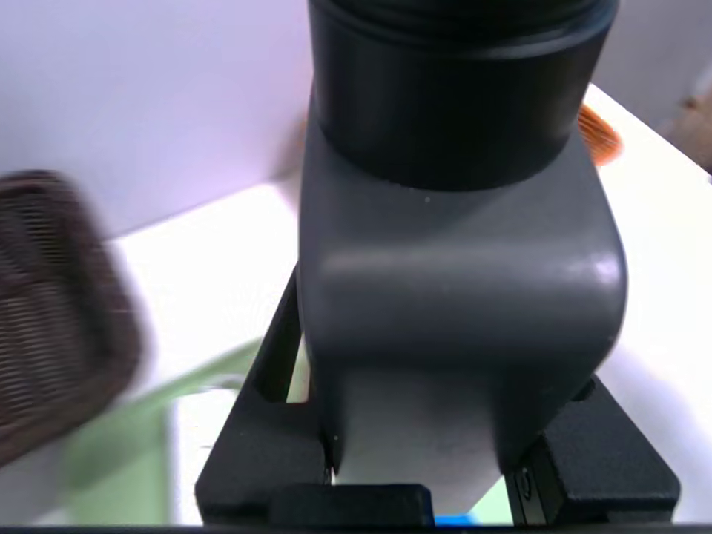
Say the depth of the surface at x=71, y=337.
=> It's roughly 39.7 centimetres from the lens.
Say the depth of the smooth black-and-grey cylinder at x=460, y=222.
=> It's roughly 7.8 centimetres from the lens.
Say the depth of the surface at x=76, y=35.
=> It's roughly 31.9 centimetres from the lens.
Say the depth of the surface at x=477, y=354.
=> It's roughly 7.8 centimetres from the lens.
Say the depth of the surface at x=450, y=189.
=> It's roughly 8.0 centimetres from the lens.
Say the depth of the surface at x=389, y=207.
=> It's roughly 7.9 centimetres from the lens.
